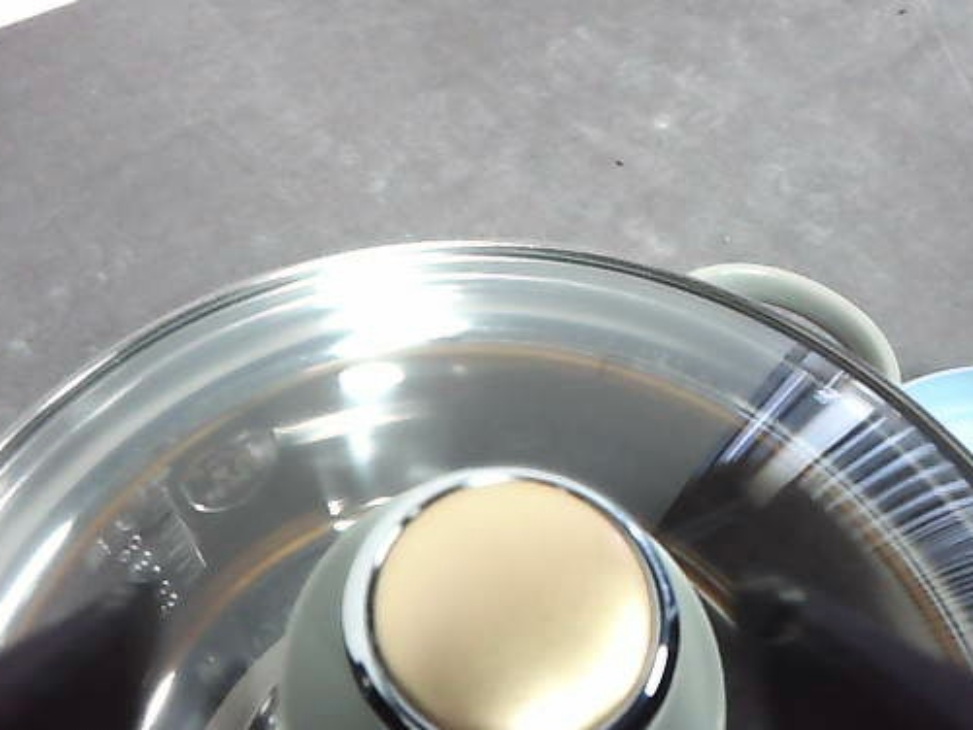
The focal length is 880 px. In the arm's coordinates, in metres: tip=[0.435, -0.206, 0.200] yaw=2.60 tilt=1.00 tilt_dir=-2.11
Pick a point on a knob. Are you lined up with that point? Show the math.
Knob: at (511, 633)
Where the gripper would land if lowered straight down: (451, 598)
Gap right in the image ≈ 0.008 m
Gap up in the image ≈ -0.011 m
Image right, in the arm's axes = (cos(yaw), sin(yaw)) = (cos(2.60), sin(2.60)) = (-0.857, 0.516)
Image up, in the arm's axes = (-sin(yaw), cos(yaw)) = (-0.516, -0.857)
Move = gap right * image right + gap up * image up = 0.008 * (-0.857, 0.516) + (-0.011) * (-0.516, -0.857) = (-0.001, 0.014) m
Goal = tip + move = (0.435, -0.206) + (-0.001, 0.014) = (0.434, -0.192) m
Length of the move = sqrt((-0.001)^2 + 0.014^2) = 0.014 m
Lined up (within 0.02 m)? 0.014 < 0.02, so yes
